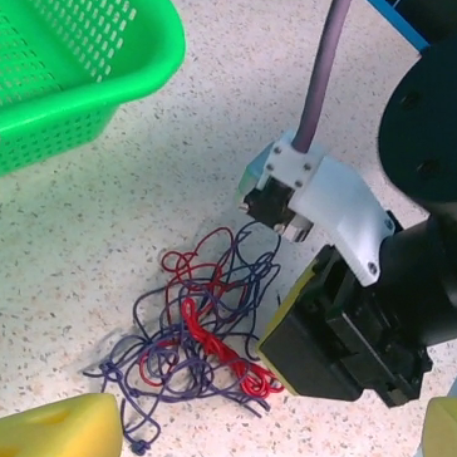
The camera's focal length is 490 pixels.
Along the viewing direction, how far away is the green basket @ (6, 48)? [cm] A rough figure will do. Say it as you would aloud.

Thirty-six centimetres.

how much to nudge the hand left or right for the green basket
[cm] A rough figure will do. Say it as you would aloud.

Twenty centimetres to the left.

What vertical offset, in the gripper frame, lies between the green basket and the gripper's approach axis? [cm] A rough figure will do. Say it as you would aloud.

Four centimetres up.

